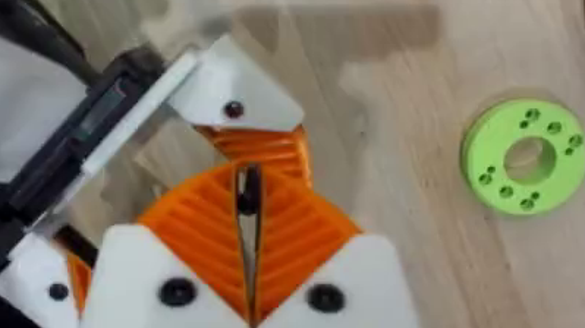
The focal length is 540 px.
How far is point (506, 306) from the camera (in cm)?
44.7
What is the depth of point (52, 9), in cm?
41.2
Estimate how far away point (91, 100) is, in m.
0.228
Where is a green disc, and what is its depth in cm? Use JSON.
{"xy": [522, 153], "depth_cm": 41.3}
